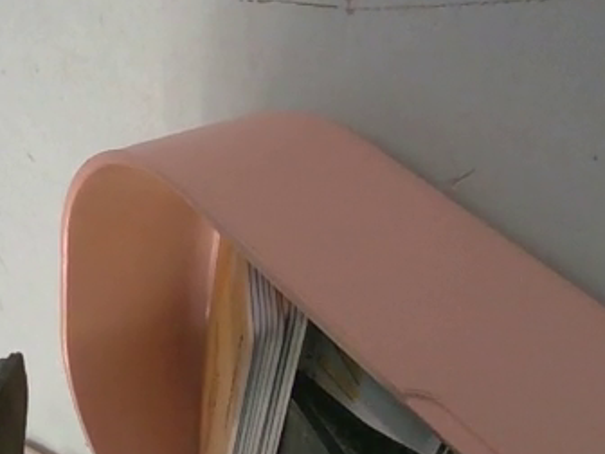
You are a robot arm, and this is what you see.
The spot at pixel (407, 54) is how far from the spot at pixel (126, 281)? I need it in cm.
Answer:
7.8
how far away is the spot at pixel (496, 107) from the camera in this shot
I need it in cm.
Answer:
12.7
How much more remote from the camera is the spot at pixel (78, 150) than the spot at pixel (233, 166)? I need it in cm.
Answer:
11.2
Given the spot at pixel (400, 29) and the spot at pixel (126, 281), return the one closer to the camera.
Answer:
spot at pixel (400, 29)
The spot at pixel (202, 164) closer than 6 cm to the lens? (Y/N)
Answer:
N
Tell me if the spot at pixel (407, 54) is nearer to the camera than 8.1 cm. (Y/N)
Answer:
N
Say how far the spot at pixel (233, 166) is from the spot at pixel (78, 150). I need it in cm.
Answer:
12.7
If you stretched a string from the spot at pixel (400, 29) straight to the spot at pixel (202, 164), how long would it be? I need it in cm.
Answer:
4.0
